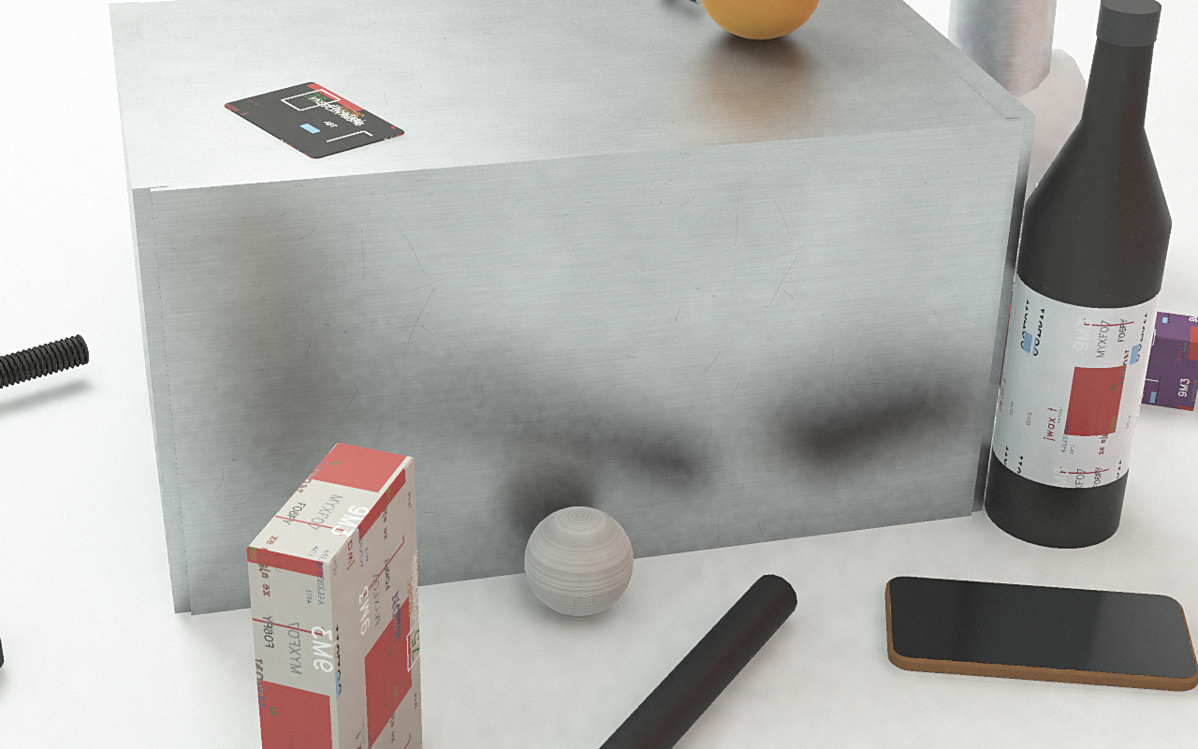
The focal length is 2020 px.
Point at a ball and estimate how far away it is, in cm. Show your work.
Location: (578, 561)
Edge pixels: (579, 506), (579, 615)
Span in the image = 615 − 506 = 109 px
Real span ≈ 5.5 cm
Depth = focal length × real span ÷ span in the image = 2020 × 5.5 ÷ 109 = 101.9 cm
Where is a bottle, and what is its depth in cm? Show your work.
Location: (1084, 307)
Edge pixels: (1018, 261), (1161, 282)
Span in the image = √((1161 − 1018)² + (282 − 261)²) = 145 px
Real span ≈ 7.4 cm
Depth = focal length × real span ÷ span in the image = 2020 × 7.4 ÷ 145 = 103.1 cm
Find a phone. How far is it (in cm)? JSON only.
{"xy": [1039, 634], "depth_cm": 103.7}
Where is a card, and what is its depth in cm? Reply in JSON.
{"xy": [314, 120], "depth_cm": 100.7}
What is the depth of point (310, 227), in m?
0.960
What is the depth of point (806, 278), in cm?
104.3
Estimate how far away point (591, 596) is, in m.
1.027
